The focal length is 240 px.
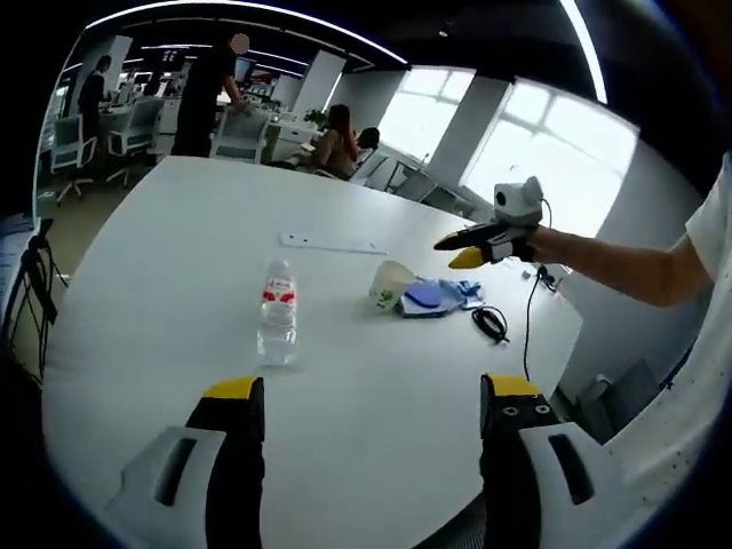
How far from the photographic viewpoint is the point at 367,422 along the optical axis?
26.7 centimetres

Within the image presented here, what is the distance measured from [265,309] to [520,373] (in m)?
0.576

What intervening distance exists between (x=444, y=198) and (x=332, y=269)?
2.332 m

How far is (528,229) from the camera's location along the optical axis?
32.2cm

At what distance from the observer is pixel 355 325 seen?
405 mm

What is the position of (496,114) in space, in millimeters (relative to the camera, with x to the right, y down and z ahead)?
(1589, -2017, 2281)

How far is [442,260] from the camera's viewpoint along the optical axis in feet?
2.687

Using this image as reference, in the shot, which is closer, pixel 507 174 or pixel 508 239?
pixel 508 239

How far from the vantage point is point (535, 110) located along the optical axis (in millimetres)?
1872

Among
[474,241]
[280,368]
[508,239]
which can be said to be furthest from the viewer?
[474,241]

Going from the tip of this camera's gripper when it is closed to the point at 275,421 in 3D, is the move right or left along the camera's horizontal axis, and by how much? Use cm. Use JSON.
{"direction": "left", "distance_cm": 10.8}

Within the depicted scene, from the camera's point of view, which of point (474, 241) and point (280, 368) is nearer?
point (280, 368)

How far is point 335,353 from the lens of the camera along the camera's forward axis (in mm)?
340

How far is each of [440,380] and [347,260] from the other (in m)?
0.335

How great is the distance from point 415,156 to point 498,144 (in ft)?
4.714

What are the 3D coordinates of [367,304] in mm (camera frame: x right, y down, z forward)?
(-9, 61, 462)

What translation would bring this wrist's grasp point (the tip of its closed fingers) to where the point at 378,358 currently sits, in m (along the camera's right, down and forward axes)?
(0.011, 0.085, 0.240)

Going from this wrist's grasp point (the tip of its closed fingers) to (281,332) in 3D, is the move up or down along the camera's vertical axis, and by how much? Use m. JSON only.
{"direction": "down", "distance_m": 0.024}

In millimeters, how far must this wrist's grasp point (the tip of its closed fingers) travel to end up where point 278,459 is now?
186

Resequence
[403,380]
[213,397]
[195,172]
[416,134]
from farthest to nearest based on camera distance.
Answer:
1. [416,134]
2. [195,172]
3. [403,380]
4. [213,397]

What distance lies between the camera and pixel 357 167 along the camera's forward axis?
1.879 m

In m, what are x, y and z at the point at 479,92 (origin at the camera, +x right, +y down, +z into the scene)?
(1.483, -2.499, 2.380)

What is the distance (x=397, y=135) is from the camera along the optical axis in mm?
3814

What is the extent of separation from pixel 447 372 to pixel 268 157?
10.123ft

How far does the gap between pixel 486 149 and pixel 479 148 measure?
9.1 centimetres

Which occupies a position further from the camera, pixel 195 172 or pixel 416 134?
pixel 416 134

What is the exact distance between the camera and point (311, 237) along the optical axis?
0.575 m
